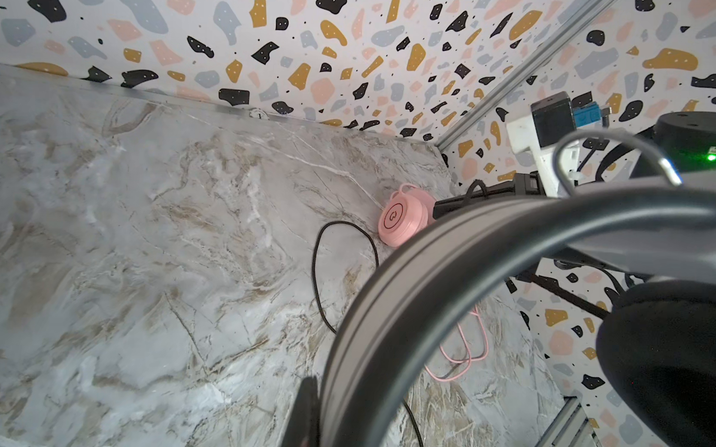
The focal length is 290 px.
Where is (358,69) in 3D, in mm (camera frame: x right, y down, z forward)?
(-2, -290, 593)

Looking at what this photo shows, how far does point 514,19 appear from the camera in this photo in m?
0.65

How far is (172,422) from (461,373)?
47.8cm

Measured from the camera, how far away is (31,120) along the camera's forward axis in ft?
1.04

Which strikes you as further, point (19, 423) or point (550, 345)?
point (550, 345)

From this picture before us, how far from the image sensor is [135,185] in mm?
356

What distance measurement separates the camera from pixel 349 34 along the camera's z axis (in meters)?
0.52

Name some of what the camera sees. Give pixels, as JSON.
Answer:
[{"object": "headband", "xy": [438, 273]}]

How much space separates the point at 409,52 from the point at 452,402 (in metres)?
0.63

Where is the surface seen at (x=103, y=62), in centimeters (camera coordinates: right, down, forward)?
(-36.6, -21.7, 38.8)

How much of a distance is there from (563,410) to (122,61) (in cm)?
107.4

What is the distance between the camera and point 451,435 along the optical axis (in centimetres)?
48.3

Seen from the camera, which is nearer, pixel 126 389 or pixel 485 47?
pixel 126 389

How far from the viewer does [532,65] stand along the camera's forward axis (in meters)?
0.78

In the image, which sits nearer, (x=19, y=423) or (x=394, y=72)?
(x=19, y=423)

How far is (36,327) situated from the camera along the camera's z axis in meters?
0.25

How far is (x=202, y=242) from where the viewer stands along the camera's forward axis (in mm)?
377

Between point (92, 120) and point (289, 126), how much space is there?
0.31m
